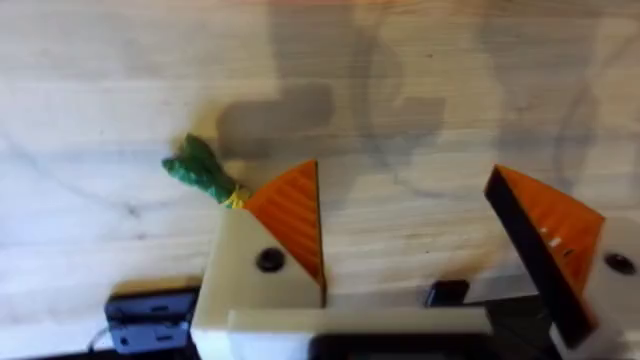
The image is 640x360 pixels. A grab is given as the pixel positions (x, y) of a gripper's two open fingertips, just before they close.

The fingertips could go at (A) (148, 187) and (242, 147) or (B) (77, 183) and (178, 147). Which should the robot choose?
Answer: A

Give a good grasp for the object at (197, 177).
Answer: [[189, 195], [232, 150]]

